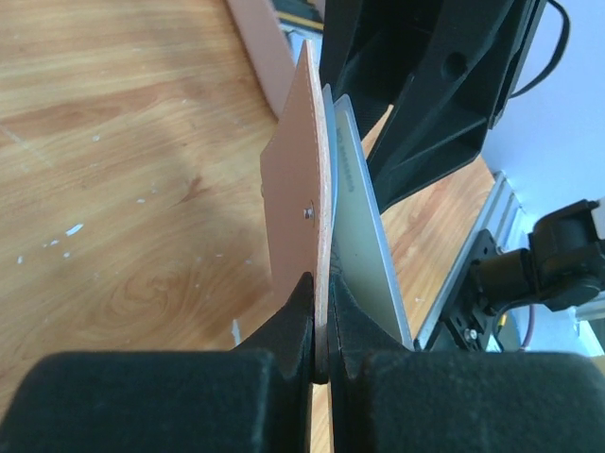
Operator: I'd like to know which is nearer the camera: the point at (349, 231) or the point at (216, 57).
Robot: the point at (349, 231)
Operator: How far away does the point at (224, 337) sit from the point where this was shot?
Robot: approximately 23.6 cm
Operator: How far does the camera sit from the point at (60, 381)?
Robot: approximately 3.4 cm
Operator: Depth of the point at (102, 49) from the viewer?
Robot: approximately 24.8 cm
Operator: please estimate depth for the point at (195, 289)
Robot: approximately 23.4 cm
